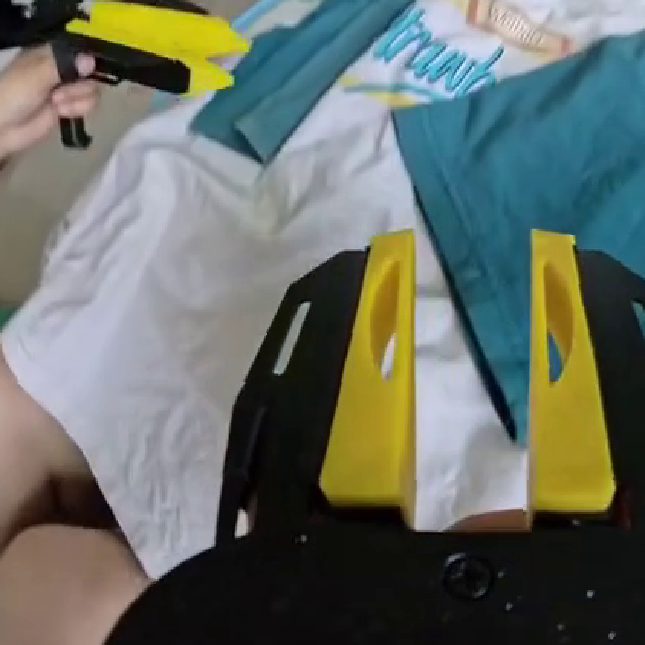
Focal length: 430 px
The camera sees the surface at (139,411) at a depth of 36 centimetres.
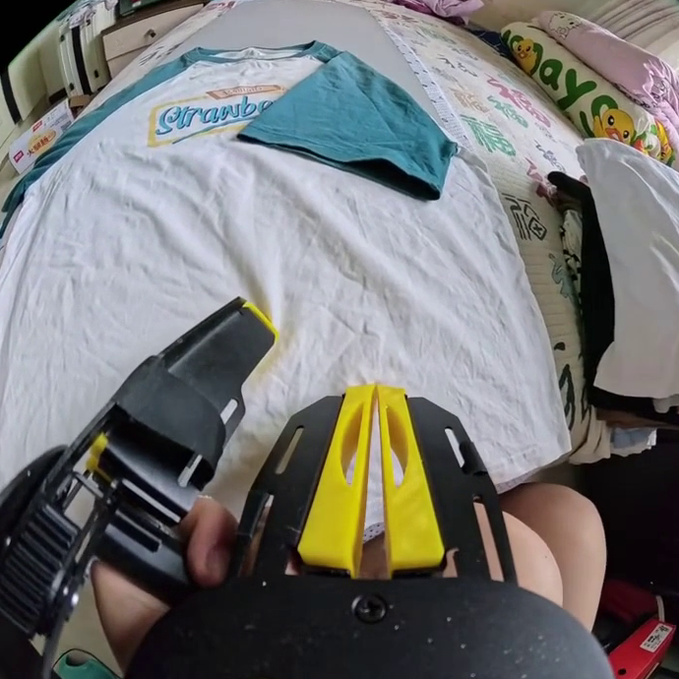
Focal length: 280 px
The camera sees the surface at (539,353) at a depth of 27 centimetres.
